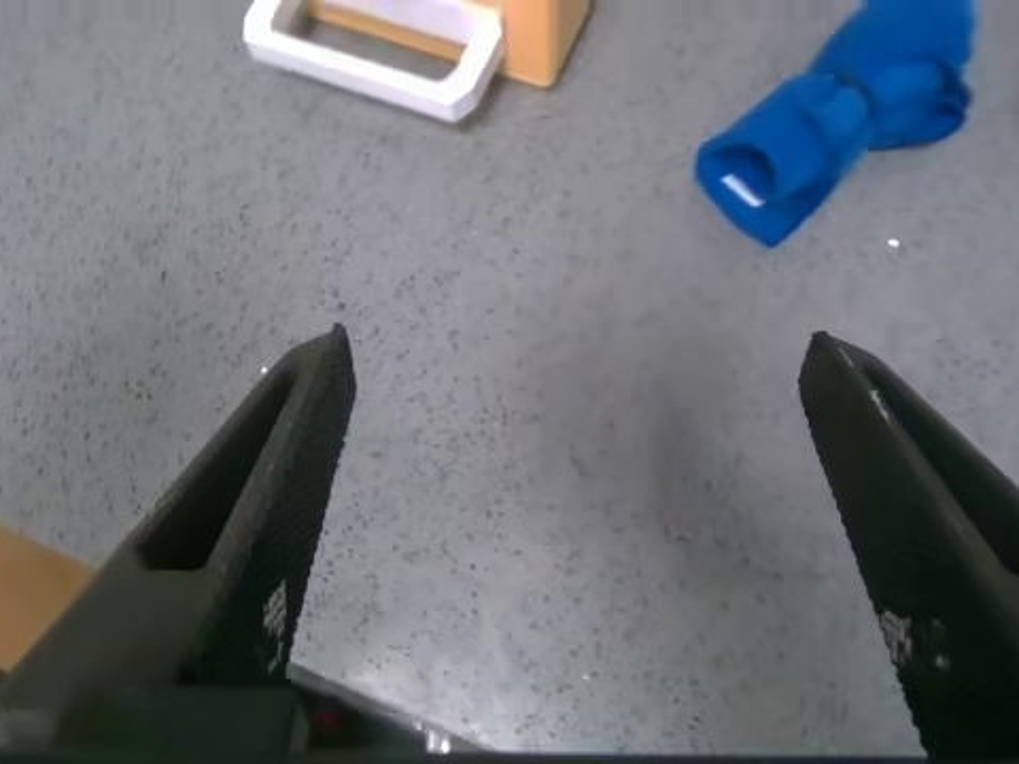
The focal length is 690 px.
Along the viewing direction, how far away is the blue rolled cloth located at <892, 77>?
around 358 mm
